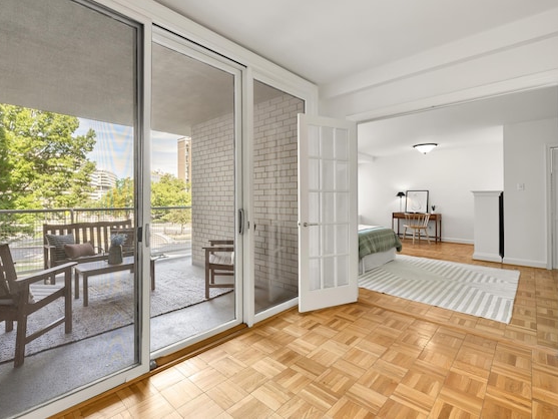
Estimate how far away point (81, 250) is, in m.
1.684
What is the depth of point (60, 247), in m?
1.606
